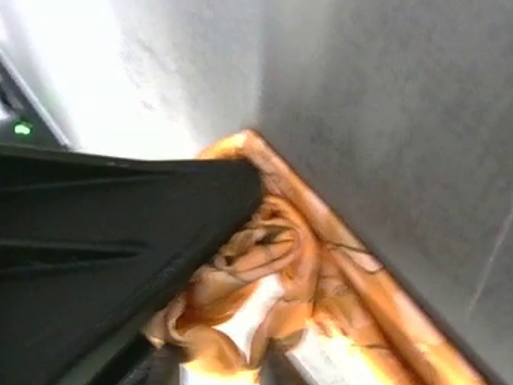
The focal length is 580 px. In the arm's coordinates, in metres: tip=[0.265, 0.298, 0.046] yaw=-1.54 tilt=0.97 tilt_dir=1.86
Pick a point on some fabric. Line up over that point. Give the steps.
Fabric: at (339, 293)
Spot straight below the gripper: (318, 284)
Gap right in the picture ≈ 0.010 m
Gap up in the picture ≈ 0.017 m
Picture right, in the arm's axes = (cos(yaw), sin(yaw)) = (cos(-1.54), sin(-1.54)) = (0.031, -1.000)
Picture up, in the arm's axes = (-sin(yaw), cos(yaw)) = (1.000, 0.031)
Move = gap right × picture right + gap up × picture up = 0.010 × (0.031, -1.000) + 0.017 × (1.000, 0.031) = (0.017, -0.009) m
Goal = tip + move = (0.265, 0.298) + (0.017, -0.009) = (0.282, 0.289) m
Distance to move = √(0.017² + (-0.009)²) = 0.019 m
Lined up before moving (within 0.02 m)? 0.019 < 0.02, so yes
